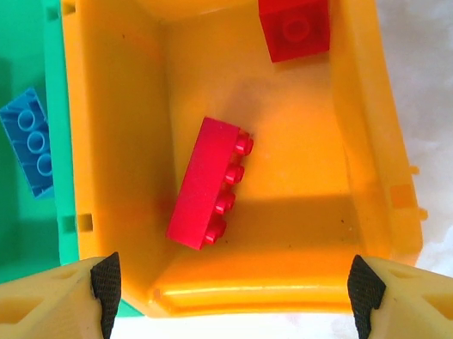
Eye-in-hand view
Operator: If this photo were flipped horizontally, would the blue brick at pixel (29,142) appear on the left or right side of the gripper?
Robot: right
Operator: If the square red brick at pixel (296,20) and the long red brick at pixel (206,185) got mixed up and traded places, where would the long red brick at pixel (206,185) sit relative to the square red brick at pixel (296,20) afterward, right or left?
Robot: right
Operator: In the camera's view, should the gripper head left or right to get from the square red brick at pixel (296,20) to the long red brick at pixel (206,185)?
Robot: left
Operator: If the camera rolled a half turn around its lens axis, which side of the image would the blue brick at pixel (29,142) be on, right or left?
Robot: right
